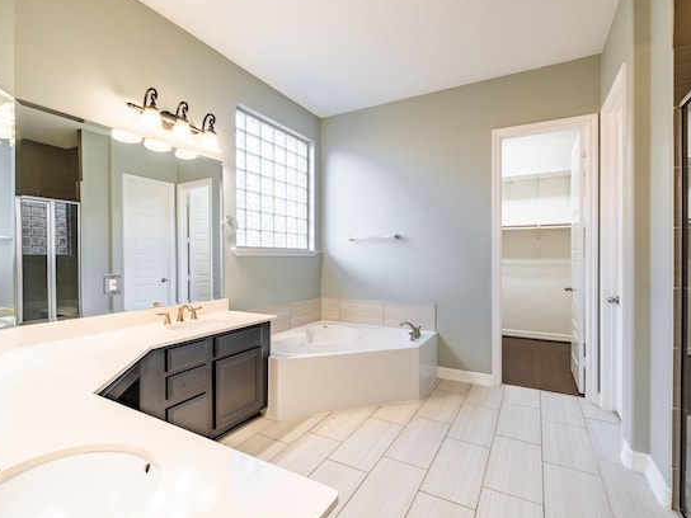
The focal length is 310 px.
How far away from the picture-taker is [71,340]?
5.75 feet

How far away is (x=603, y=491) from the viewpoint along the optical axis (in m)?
1.47

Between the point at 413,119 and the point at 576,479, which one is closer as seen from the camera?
the point at 576,479

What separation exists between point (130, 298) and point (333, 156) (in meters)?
2.41

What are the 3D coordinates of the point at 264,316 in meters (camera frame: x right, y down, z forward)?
(-0.58, 0.42, 2.32)

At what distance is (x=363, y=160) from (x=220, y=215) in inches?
63.3

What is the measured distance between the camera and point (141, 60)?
6.94 ft

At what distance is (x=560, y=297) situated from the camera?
13.3ft

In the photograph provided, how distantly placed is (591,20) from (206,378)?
343 cm

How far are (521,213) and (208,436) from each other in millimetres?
4442

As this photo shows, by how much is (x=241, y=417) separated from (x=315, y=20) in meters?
2.76

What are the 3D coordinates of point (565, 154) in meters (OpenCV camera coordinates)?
(2.70, -1.28, 3.56)

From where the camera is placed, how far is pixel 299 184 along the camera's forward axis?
139 inches

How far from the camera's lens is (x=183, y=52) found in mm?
2335

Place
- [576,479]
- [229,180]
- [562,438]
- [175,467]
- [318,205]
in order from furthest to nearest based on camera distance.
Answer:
[318,205]
[229,180]
[562,438]
[576,479]
[175,467]

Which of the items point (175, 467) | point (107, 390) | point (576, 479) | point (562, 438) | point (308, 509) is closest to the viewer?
point (308, 509)

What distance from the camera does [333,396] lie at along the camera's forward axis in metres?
2.40

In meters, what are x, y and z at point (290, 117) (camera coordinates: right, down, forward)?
(-0.56, -1.47, 3.24)

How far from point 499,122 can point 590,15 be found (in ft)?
2.88

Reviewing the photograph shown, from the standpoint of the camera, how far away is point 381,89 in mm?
2964

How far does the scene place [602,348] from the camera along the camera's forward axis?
86.3 inches

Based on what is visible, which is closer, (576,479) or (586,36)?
(576,479)
